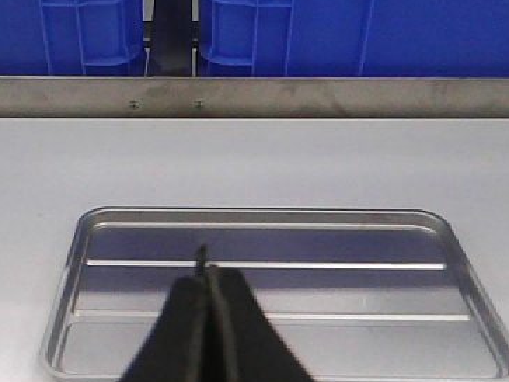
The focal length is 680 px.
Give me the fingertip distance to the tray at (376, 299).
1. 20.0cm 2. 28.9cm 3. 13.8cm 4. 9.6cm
2. 28.9cm
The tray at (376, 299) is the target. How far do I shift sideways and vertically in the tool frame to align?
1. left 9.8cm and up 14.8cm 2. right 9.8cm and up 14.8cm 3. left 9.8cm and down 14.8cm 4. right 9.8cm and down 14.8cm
4. right 9.8cm and down 14.8cm
